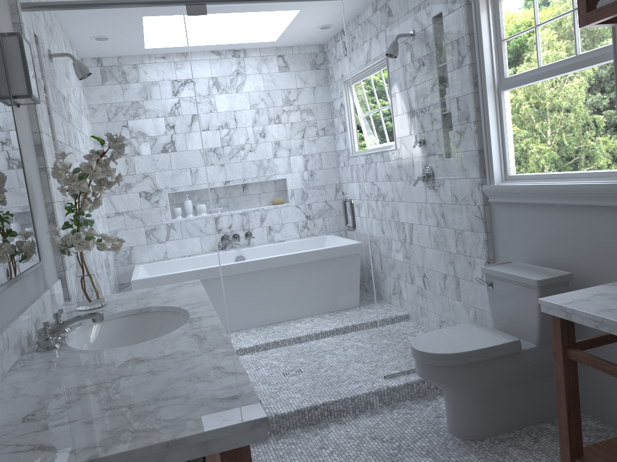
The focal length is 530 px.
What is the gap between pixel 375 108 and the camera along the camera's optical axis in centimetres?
704

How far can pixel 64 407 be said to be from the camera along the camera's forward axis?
47.3 inches

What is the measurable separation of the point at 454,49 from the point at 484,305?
10.2 feet

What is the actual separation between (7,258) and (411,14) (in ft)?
20.8

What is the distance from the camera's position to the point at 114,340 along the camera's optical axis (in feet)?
6.70

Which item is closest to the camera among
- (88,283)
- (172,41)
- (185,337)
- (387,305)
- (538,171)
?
(185,337)

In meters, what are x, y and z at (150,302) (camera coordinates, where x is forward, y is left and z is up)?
(2.21, 0.65, -0.30)

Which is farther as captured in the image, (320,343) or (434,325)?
(434,325)

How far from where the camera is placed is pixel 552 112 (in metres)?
13.4

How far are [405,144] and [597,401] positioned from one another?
422 centimetres

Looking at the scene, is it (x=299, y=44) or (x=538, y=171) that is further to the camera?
(x=538, y=171)

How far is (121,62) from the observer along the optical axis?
24.1 ft

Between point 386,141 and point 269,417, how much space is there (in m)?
4.78

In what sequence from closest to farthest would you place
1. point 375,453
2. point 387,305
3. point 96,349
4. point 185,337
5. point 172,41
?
point 185,337 < point 96,349 < point 375,453 < point 387,305 < point 172,41

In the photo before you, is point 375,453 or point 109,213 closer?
point 375,453

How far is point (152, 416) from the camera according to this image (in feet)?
3.60

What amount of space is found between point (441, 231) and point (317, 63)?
3.39 metres

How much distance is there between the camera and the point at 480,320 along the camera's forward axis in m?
5.56

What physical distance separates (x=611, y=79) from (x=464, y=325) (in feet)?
40.6

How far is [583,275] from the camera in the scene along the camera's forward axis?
2487mm

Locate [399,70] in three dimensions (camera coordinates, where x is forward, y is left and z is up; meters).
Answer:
(6.69, -1.14, 2.02)

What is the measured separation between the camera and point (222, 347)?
150 cm

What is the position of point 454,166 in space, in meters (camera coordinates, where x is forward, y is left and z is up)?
(5.92, -1.61, 0.72)
